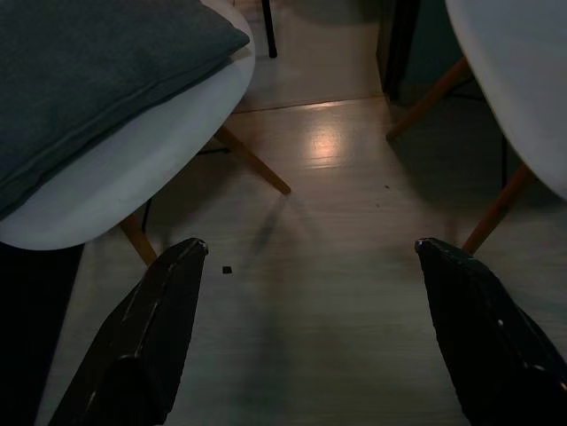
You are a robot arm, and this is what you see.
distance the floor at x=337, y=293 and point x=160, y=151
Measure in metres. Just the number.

0.517

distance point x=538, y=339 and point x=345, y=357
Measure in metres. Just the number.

0.772

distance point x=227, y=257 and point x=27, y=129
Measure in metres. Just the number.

0.526

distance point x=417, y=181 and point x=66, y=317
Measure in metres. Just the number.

0.904

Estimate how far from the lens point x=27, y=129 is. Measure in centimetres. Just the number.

39.9

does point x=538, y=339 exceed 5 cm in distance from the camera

Yep.

